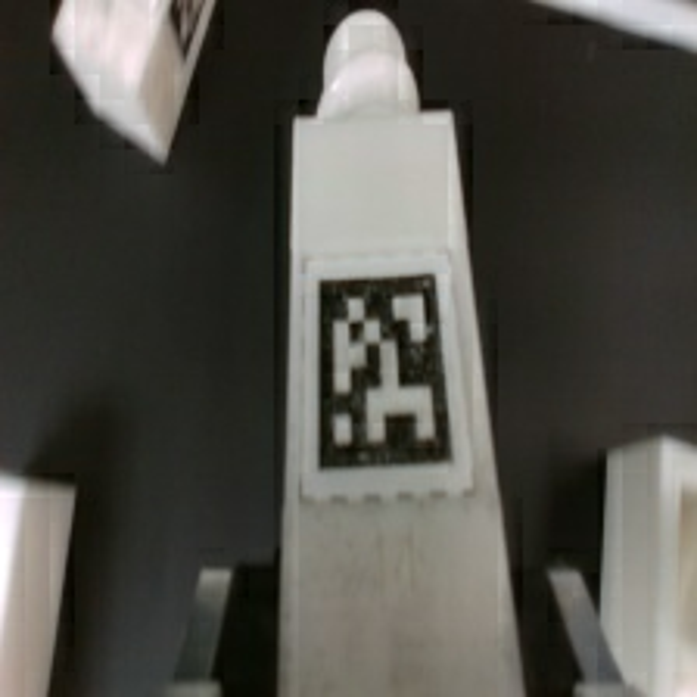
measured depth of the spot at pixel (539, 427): 18.0 centimetres
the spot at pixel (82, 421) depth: 17.1 centimetres
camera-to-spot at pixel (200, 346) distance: 17.7 centimetres
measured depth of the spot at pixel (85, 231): 17.9 centimetres
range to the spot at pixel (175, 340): 17.7 centimetres
